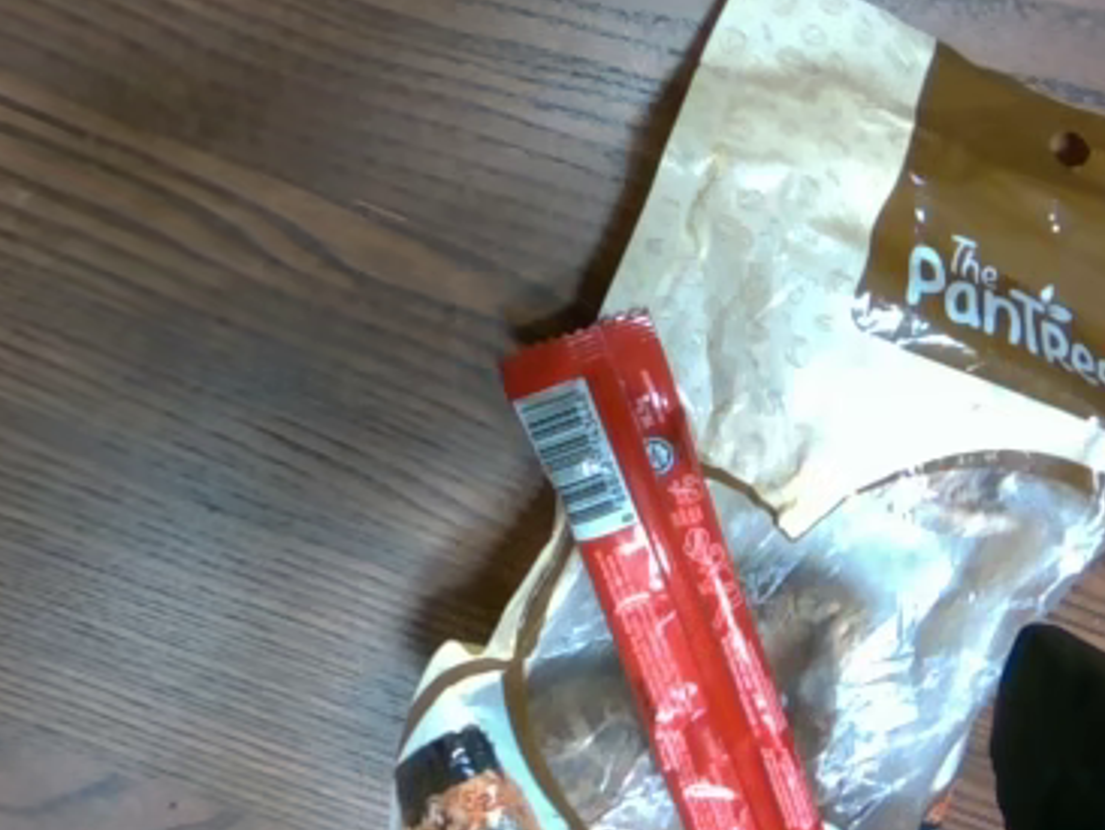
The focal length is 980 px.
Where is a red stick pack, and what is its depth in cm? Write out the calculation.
Position in the image: (593, 390)
Edge pixels: (615, 637), (738, 588)
Size in the image = √((738 − 615)² + (637 − 588)²) = 132 px
Real size ≈ 2.7 cm
Depth = focal length × real size / size in the image = 980 × 2.7 / 132 = 20.0 cm
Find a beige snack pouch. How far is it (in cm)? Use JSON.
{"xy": [994, 318], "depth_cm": 19.2}
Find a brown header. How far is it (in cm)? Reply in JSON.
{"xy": [1037, 236], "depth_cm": 19.3}
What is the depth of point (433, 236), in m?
0.212
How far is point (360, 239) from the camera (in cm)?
21.2
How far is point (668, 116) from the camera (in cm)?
20.4
